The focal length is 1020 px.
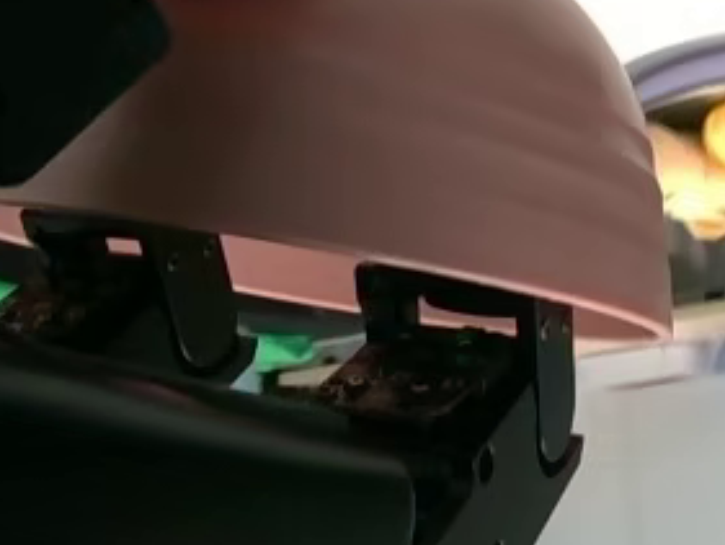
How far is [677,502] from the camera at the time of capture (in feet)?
6.527

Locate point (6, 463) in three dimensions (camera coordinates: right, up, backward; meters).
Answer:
(-0.022, -0.012, -0.065)

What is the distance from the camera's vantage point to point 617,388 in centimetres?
206.9

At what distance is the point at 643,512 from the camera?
80.01 inches

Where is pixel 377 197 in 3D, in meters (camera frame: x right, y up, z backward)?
(0.002, 0.008, -0.108)

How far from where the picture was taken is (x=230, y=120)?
107mm

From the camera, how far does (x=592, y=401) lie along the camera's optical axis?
6.914ft

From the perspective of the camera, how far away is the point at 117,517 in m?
0.069

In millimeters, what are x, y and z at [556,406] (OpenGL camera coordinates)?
(27, -18, -140)

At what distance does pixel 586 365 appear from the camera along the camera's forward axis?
198.3 cm

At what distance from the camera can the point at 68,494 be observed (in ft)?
0.220

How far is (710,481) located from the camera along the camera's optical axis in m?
1.952
